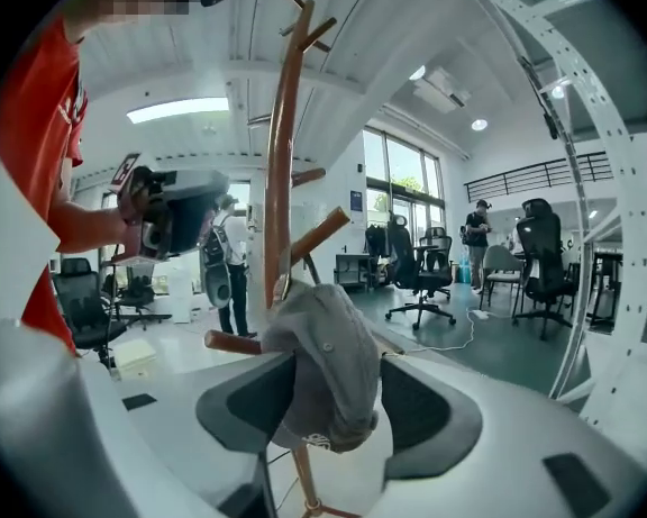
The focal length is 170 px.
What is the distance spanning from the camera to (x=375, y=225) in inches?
151.05

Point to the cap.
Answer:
(326, 364)

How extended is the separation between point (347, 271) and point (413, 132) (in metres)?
4.41

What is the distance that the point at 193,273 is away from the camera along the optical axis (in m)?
2.81

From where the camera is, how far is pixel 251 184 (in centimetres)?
284.7

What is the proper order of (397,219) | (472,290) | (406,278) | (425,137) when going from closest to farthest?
(406,278) < (397,219) < (472,290) < (425,137)

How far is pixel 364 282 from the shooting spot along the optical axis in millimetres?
3685

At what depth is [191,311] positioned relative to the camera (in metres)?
2.38

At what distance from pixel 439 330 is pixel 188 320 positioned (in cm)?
341.8

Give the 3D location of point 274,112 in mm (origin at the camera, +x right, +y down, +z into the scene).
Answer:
(-72, -205, 196)

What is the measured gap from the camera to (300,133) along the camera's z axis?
2.27 meters

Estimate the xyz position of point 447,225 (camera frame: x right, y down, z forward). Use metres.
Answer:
(3.835, -1.091, 4.472)

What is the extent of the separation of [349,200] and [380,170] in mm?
1362

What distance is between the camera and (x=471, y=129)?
3308mm

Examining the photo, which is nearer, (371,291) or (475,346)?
(475,346)

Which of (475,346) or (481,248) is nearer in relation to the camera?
(475,346)

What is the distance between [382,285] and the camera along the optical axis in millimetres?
3751

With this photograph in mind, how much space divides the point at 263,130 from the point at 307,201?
1409 mm
